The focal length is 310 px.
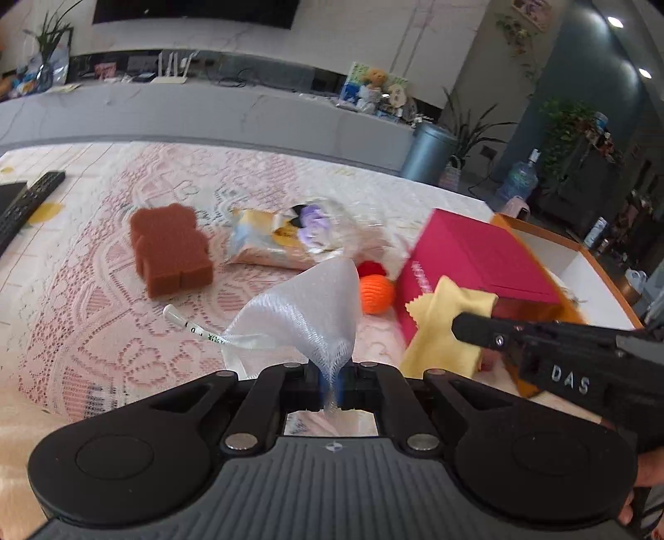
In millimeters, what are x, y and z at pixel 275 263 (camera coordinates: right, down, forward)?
(-59, -15, 322)

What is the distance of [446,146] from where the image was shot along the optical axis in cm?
155.5

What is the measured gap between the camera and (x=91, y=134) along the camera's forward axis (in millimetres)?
1202

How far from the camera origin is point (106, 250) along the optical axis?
0.279 m

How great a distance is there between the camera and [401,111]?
5.554ft

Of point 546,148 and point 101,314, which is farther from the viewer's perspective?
point 546,148

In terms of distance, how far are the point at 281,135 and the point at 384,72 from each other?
2.474 feet

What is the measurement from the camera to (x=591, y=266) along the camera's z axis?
424mm

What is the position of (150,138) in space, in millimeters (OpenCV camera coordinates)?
(-989, -756, 1351)

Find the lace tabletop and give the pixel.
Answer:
(83, 291)

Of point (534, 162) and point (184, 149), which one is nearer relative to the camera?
point (184, 149)

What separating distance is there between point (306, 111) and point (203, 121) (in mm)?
555

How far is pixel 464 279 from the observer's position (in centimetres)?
23.7

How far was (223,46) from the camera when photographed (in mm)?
1284

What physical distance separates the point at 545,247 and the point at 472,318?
39.9 cm

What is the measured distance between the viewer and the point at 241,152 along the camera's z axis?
533 millimetres

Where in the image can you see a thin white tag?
[194,328]

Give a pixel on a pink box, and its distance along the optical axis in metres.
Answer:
[477, 258], 0.248 metres

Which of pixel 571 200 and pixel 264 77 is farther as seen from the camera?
pixel 571 200

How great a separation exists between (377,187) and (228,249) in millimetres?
355
